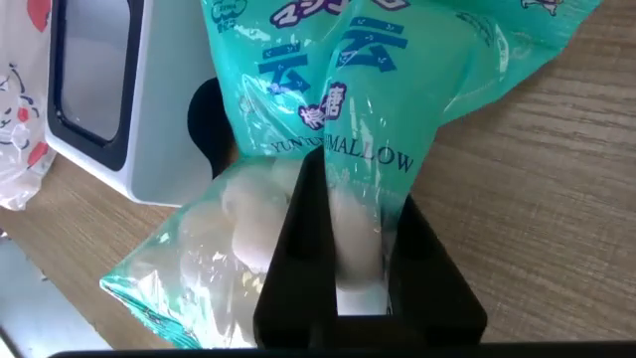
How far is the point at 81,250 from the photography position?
25.7 centimetres

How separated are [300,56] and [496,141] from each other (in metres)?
0.078

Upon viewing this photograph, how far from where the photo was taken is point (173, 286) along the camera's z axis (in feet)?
0.351

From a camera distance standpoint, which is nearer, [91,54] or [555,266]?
[555,266]

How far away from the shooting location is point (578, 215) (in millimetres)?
107

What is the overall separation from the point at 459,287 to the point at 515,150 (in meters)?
0.069

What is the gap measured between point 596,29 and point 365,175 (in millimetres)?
96

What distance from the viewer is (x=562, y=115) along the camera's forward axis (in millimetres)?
111

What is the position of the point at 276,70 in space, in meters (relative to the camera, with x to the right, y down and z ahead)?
(-0.013, -0.034, 0.103)

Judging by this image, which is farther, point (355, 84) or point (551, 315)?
point (551, 315)

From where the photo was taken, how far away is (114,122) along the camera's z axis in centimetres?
13.6

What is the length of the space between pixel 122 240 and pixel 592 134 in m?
0.268

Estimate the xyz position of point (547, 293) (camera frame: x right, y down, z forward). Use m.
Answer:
(0.077, 0.039, 0.110)

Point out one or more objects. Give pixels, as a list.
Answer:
- teal packet (328, 89)

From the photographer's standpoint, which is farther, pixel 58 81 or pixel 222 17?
pixel 58 81

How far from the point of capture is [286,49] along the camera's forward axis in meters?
0.101

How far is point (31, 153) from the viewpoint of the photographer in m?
0.271

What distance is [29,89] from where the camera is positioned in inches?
9.31
